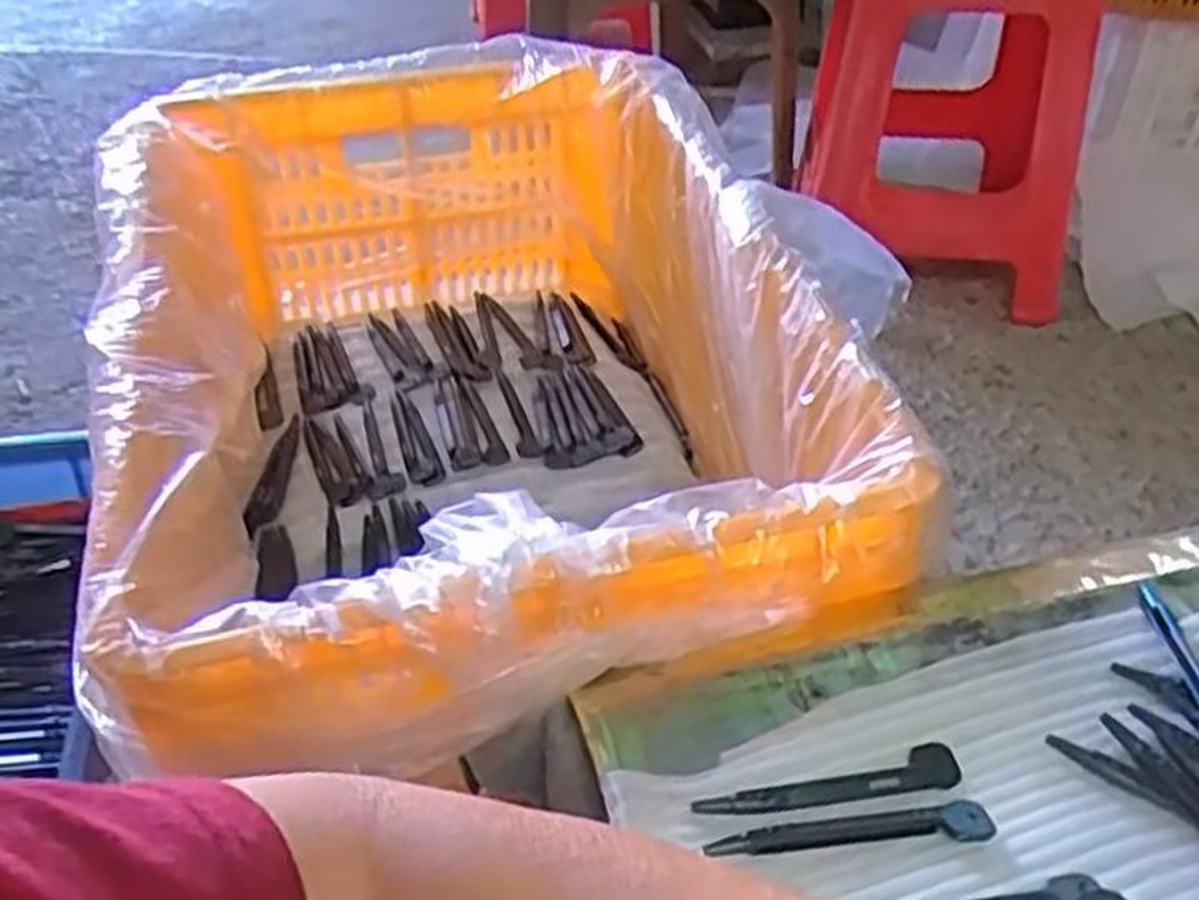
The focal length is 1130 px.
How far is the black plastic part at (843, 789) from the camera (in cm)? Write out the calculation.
Endpoints: (691, 803), (958, 765)
True size: about 9.5 cm
Size in the image = sqrt((958 - 691)^2 + (803 - 765)^2) = 270 px
Depth = focal length * true size / size in the image = 1130 * 9.5 / 270 = 39.8 cm
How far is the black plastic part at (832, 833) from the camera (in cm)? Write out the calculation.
Endpoints: (704, 846), (996, 829)
True size: about 9.9 cm
Size in the image = sqrt((996 - 704)^2 + (846 - 829)^2) = 292 px
Depth = focal length * true size / size in the image = 1130 * 9.9 / 292 = 38.3 cm
